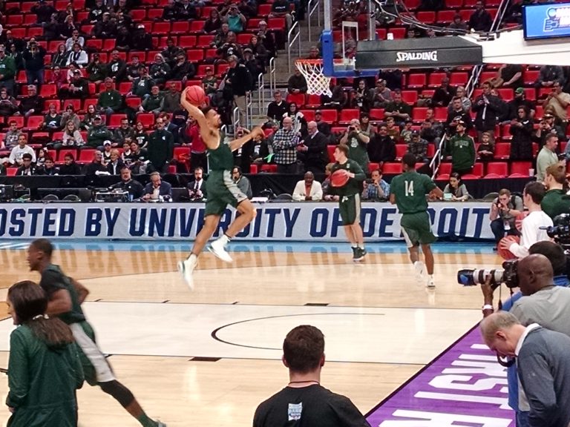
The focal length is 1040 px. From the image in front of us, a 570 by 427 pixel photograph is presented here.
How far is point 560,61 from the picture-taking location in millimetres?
11013

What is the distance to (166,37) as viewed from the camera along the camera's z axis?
95.4ft

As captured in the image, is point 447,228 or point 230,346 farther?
point 447,228

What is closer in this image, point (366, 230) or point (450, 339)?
point (450, 339)

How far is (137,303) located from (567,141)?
1088 cm

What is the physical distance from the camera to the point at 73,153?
2560 cm

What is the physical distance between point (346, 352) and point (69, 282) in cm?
423

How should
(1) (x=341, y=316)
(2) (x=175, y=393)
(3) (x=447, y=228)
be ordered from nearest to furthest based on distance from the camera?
1. (2) (x=175, y=393)
2. (1) (x=341, y=316)
3. (3) (x=447, y=228)

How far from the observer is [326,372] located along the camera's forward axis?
948cm

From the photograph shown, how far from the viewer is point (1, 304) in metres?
14.1

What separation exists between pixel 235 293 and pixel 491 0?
14.5 metres

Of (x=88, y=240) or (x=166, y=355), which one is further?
(x=88, y=240)

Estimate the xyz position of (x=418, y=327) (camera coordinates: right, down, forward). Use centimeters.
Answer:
(148, 126, 1150)

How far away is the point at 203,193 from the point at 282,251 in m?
3.14

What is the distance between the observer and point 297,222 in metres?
21.1

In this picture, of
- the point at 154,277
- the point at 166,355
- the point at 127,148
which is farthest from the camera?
the point at 127,148

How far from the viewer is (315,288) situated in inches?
575

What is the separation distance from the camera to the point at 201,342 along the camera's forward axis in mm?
11100

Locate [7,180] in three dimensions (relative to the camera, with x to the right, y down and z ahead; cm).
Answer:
(-656, -78, 2457)

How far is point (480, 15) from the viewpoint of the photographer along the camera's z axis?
2403 centimetres

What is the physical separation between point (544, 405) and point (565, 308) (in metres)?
0.89

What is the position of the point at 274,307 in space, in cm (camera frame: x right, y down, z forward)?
(-14, 119, 1313)

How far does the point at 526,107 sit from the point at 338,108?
484 cm
